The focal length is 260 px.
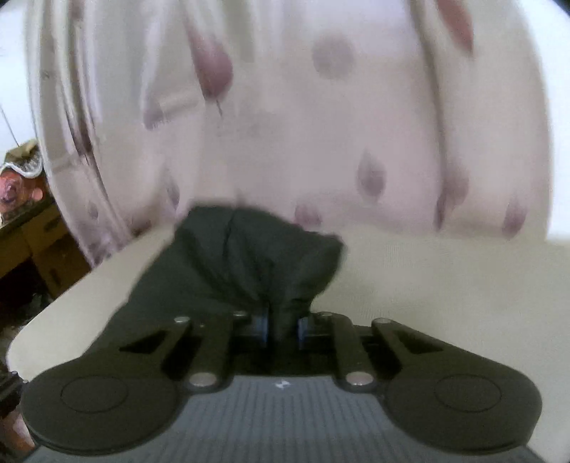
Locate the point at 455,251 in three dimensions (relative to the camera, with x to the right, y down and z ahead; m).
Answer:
(0.300, 0.012, 0.395)

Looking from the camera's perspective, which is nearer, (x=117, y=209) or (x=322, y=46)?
(x=322, y=46)

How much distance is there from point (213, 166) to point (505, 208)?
638mm

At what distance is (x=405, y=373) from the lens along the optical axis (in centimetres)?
5.7

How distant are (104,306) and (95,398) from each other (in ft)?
1.674

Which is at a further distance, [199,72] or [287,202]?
[287,202]

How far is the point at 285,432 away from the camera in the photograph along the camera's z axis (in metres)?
0.045

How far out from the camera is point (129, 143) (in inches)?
25.62

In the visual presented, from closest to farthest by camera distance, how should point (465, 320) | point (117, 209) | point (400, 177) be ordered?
point (465, 320), point (400, 177), point (117, 209)

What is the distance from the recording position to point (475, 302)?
0.951 feet

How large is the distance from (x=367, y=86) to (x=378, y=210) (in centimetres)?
23.6

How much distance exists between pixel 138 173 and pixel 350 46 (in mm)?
663

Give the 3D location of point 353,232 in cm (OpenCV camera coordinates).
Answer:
(14.2, -2.5, 52.5)

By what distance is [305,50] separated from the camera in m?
0.380

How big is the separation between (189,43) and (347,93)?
0.315 m

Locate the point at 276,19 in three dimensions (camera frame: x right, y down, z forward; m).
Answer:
(-0.011, -0.400, 0.350)

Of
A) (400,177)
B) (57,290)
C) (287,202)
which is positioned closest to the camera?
(400,177)

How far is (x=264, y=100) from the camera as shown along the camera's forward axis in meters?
0.444

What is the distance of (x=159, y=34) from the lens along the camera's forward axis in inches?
18.28

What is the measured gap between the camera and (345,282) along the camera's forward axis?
0.401 m

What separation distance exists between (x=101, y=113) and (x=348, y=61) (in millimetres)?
669

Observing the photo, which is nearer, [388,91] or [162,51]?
[388,91]

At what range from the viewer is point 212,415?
4.8 cm
